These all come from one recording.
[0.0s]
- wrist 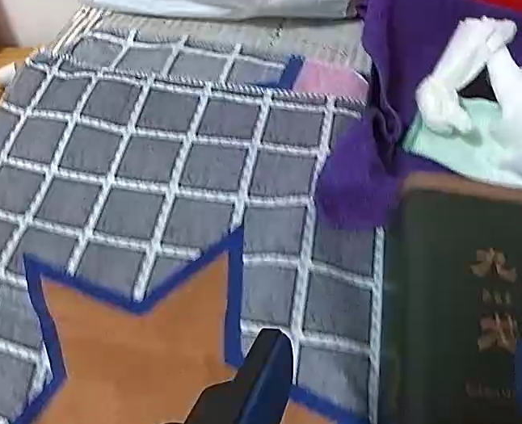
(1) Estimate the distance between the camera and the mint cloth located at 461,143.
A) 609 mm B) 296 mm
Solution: B
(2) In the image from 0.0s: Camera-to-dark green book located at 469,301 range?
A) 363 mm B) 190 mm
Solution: B
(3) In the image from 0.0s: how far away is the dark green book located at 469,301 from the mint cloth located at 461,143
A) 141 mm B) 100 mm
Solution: A
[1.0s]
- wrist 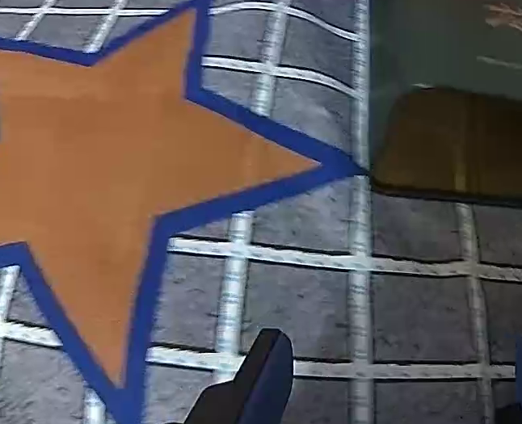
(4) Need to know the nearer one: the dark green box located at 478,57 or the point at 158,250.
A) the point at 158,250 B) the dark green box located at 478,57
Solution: B
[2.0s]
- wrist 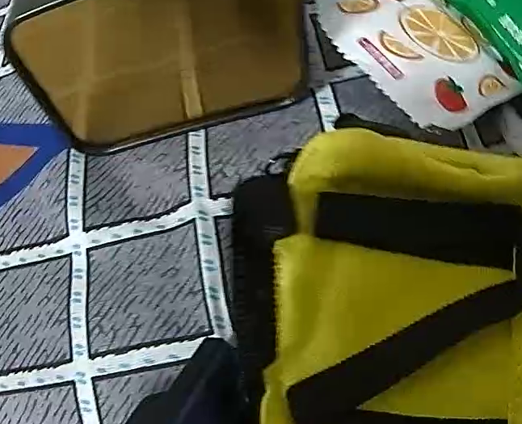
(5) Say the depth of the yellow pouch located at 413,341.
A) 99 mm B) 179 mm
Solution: A
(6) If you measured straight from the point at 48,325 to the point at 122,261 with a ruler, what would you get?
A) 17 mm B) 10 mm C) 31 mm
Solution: C
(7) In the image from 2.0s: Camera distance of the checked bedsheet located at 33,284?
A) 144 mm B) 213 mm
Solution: A
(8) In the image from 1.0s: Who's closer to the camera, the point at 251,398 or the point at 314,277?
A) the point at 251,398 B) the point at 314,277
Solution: A
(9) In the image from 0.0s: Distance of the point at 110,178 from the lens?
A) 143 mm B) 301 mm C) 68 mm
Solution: B
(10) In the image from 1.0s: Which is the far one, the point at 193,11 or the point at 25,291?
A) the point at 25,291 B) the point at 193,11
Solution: B
